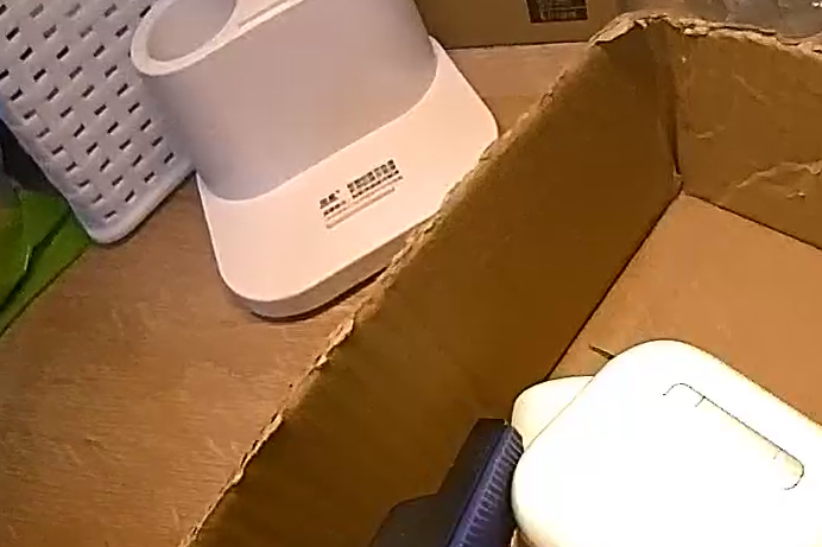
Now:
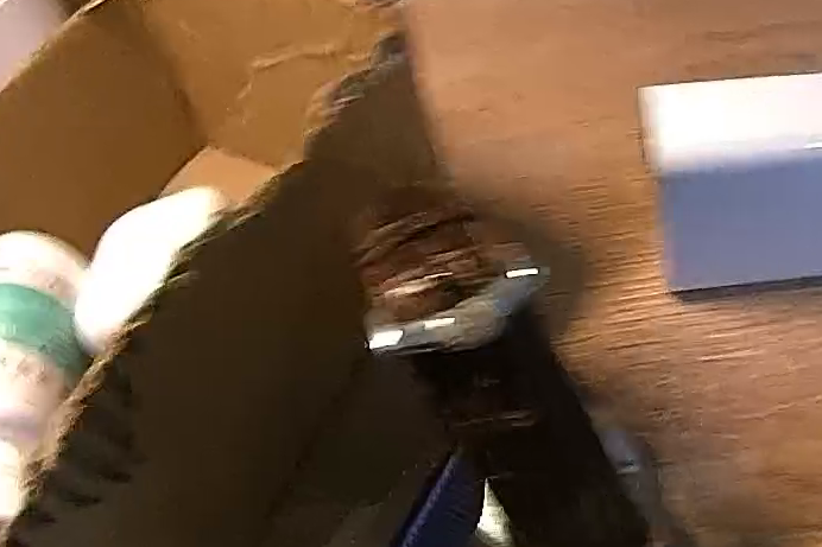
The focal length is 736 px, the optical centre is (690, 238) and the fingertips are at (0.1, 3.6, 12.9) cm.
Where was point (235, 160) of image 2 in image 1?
[743, 223]
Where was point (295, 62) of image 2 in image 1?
out of view
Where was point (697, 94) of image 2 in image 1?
out of view
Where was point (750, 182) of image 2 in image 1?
out of view
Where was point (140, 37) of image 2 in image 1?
[653, 73]
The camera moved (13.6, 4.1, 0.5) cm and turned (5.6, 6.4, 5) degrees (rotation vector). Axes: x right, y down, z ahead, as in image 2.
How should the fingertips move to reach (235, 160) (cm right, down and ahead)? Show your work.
In image 1: (743, 223)
Lens distortion: too large to triangulate
Estimated depth: about 20.3 cm
Right of the camera: about -14.6 cm
Down from the camera: about -2.5 cm
Offset = (right, down, depth) - fingertips = (-14.6, -2.5, 20.3) - (0.1, 3.6, 12.9) = (-14.7, -6.1, 7.4) cm
Would the fingertips close on that exact spot? no
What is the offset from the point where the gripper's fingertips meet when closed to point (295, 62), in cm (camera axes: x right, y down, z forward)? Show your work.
In image 1: out of view, so can't triangulate
Estimated depth: about 16.5 cm
Right of the camera: about -10.1 cm
Down from the camera: about -4.5 cm
Offset = (right, down, depth) - fingertips = (-10.1, -4.5, 16.5) - (0.1, 3.6, 12.9) = (-10.2, -8.1, 3.6) cm
Would the fingertips close on that exact spot? no
